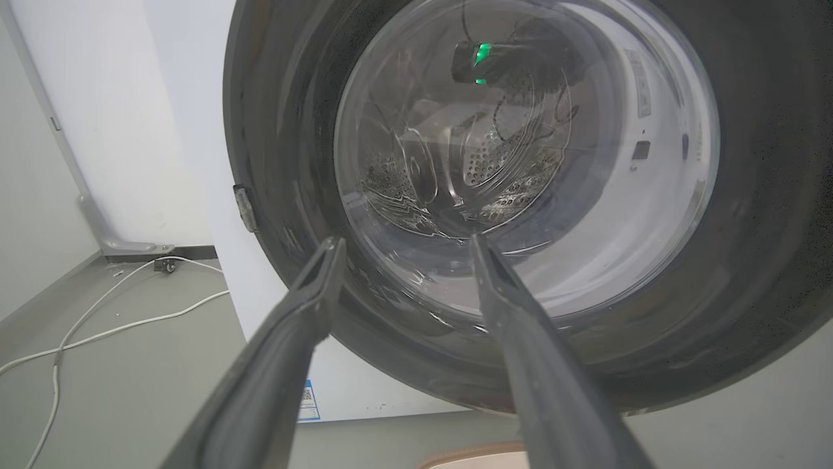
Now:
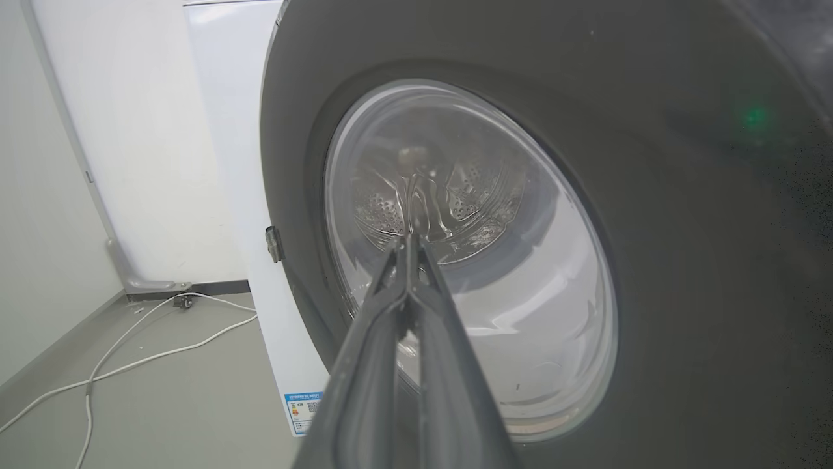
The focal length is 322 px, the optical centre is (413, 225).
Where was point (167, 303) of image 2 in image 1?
[147, 267]
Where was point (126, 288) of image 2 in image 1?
[103, 249]
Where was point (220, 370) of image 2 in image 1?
[201, 343]
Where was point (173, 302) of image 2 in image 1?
[154, 266]
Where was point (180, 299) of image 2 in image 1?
[161, 262]
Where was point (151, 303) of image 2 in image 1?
[131, 266]
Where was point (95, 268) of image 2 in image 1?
[67, 226]
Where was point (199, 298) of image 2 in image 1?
[182, 262]
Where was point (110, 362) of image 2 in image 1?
[83, 329]
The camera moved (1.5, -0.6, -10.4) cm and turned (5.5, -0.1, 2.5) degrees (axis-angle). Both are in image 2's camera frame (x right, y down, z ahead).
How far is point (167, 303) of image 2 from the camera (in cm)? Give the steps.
Same point in image 1: (147, 267)
Lens distortion: small
Corrected for the turn = (147, 267) rotated by (-5.5, 0.1, -2.5) degrees = (146, 311)
Disparity in x = 146 − 167 = -21 px
Pixels from centre = 146 − 413 = -267 px
Depth = (focal length × move right − pixels from centre × move ahead) ÷ disparity = (322 × 1.5 − (-267) × (-10.4)) ÷ (-21) = (483 − 2776.8) ÷ (-21) = -2293.8 ÷ (-21) = 109.2 cm
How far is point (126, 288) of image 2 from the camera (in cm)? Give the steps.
Same point in image 1: (103, 249)
Lens distortion: too large to triangulate
Estimated depth ≈ 106.4 cm
